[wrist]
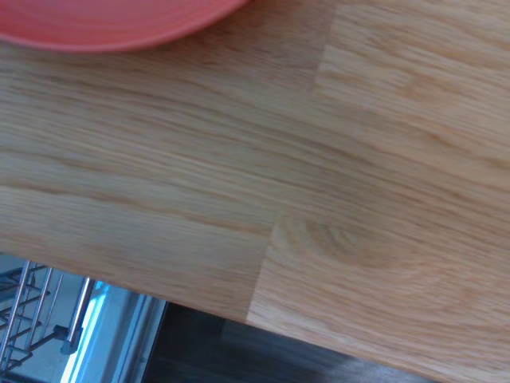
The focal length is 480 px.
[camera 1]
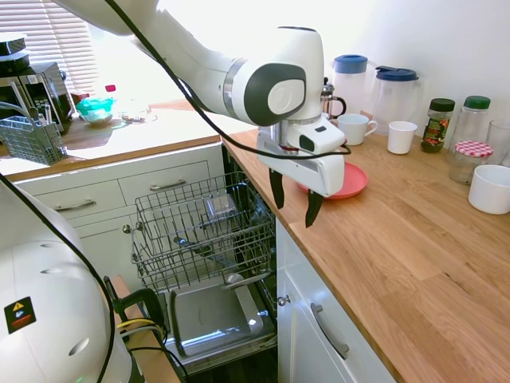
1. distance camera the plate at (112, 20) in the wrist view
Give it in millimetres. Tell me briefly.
Estimated at 253 millimetres.
